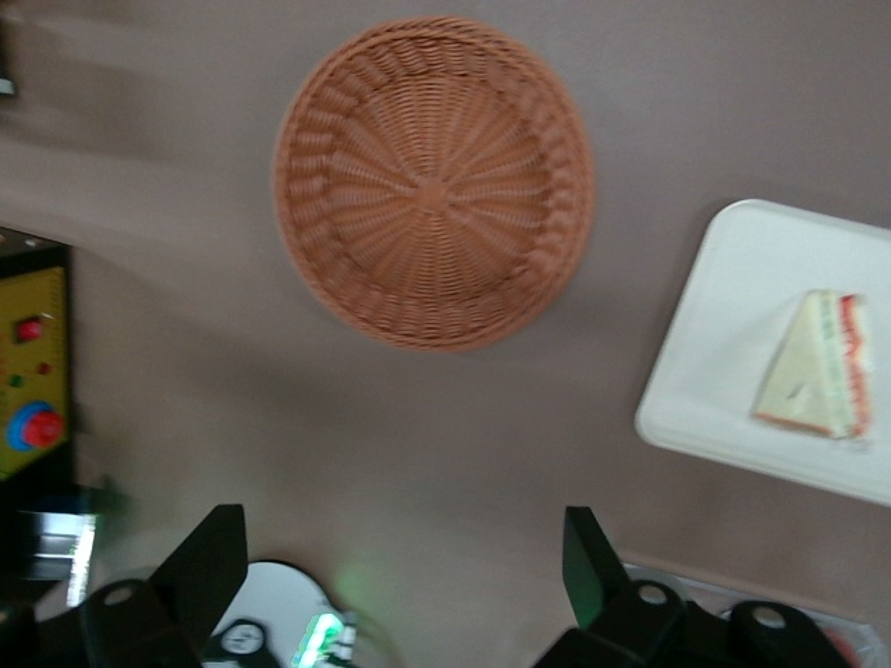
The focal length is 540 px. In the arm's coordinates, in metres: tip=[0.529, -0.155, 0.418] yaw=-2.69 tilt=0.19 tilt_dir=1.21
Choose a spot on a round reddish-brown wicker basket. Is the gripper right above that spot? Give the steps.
Round reddish-brown wicker basket: pixel (435, 173)
Where the gripper would land: (490, 276)
Gap right in the image ≈ -0.054 m
Gap up in the image ≈ 0.100 m
Image right, in the arm's axes = (cos(yaw), sin(yaw)) = (cos(-2.69), sin(-2.69)) = (-0.900, -0.436)
Image up, in the arm's axes = (-sin(yaw), cos(yaw)) = (0.436, -0.900)
Move = gap right × image right + gap up × image up = -0.054 × (-0.900, -0.436) + 0.100 × (0.436, -0.900) = (0.092, -0.066) m
New position = tip + move = (0.529, -0.155) + (0.092, -0.066) = (0.621, -0.221) m
Length of the move = √(0.092² + (-0.066)²) = 0.113 m
Lined up (within 0.02 m)? 0.113 ≥ 0.02, so no
